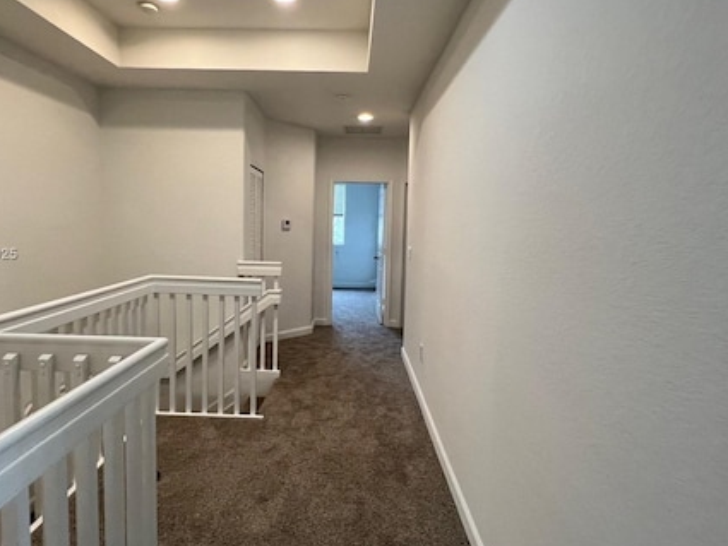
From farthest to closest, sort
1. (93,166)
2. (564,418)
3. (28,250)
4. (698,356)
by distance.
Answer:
(93,166) → (28,250) → (564,418) → (698,356)

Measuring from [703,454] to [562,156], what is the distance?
2.31 ft

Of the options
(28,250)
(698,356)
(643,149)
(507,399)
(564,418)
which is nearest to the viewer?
(698,356)

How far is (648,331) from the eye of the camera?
0.81 metres

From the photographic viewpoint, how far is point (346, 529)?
197 centimetres

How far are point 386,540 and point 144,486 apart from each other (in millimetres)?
1045

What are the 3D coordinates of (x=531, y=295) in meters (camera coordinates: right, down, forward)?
(0.47, 0.06, 1.31)

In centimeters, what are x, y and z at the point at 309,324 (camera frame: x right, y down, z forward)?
(-66, 59, 540)

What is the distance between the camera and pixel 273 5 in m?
2.80

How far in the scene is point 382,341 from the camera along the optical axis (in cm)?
509

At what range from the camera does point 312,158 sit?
16.9 ft

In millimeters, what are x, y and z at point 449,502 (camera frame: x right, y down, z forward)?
(389, 1052, 2180)

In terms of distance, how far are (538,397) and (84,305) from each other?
219cm

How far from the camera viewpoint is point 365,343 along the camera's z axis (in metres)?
4.99

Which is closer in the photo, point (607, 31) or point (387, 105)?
point (607, 31)

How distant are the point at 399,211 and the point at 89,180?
3.38m

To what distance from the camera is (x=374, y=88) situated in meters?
3.53

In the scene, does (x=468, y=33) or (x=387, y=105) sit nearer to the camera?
(x=468, y=33)

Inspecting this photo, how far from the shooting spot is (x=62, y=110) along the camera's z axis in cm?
315

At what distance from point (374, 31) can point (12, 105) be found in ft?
7.28

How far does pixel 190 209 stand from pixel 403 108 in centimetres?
208

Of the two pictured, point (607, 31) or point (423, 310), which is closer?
point (607, 31)

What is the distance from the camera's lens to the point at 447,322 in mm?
2389
